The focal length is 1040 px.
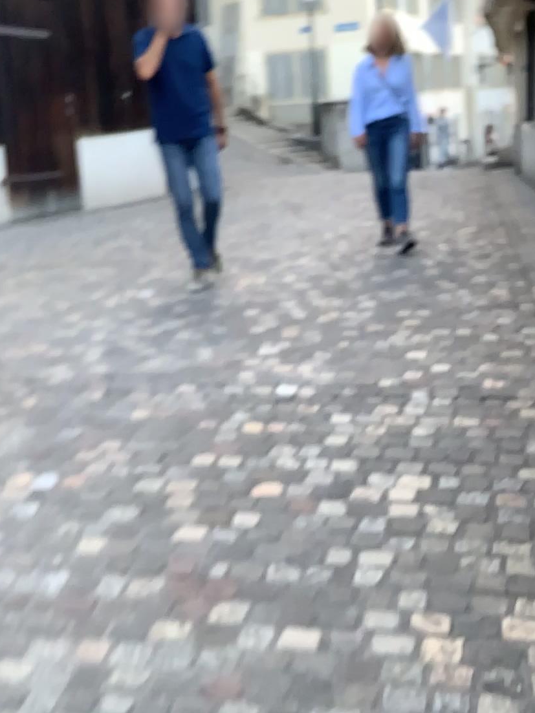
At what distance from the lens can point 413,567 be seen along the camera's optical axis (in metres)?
2.76

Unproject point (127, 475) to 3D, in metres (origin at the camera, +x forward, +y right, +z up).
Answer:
(3.46, -0.46, -0.39)

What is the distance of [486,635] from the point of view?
2435 millimetres

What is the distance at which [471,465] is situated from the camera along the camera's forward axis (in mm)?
3354

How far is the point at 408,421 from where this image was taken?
3.78 m

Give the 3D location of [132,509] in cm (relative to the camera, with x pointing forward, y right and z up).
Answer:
(321, -41, -46)

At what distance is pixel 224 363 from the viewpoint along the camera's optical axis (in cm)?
458

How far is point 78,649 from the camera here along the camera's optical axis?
250cm

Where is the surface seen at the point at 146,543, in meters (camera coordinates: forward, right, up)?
(3.00, -0.34, -0.53)

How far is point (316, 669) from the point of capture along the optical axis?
2.36 m

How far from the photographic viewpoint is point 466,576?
8.83 ft

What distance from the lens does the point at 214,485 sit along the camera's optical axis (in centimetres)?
336
